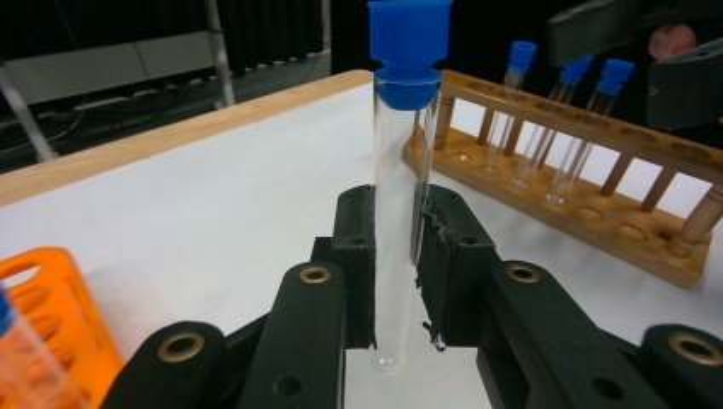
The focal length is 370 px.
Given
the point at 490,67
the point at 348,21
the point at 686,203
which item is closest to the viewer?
the point at 686,203

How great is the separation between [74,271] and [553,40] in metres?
0.27

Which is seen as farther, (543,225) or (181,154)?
(181,154)

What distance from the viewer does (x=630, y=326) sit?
0.23 meters

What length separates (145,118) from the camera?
5.769 ft

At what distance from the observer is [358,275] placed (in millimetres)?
80

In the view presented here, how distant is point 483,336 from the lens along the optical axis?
0.08 meters

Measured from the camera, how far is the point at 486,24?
98.5 centimetres

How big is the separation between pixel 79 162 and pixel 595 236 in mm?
489

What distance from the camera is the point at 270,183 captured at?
1.098 feet

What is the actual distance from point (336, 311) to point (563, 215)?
285 millimetres

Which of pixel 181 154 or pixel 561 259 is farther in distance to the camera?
pixel 181 154

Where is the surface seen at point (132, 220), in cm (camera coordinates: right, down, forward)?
(-17.9, 1.2, 28.7)

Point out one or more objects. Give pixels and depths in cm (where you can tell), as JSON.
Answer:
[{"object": "wooden tube rack", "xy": [580, 183]}, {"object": "blue cap", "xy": [410, 48], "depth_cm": 5.9}]

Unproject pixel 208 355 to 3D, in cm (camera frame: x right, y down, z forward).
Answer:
(-2.4, 2.3, 5.7)

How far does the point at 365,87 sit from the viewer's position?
1.733ft

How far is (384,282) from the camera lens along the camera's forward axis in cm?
9.0

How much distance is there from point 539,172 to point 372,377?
0.25 metres
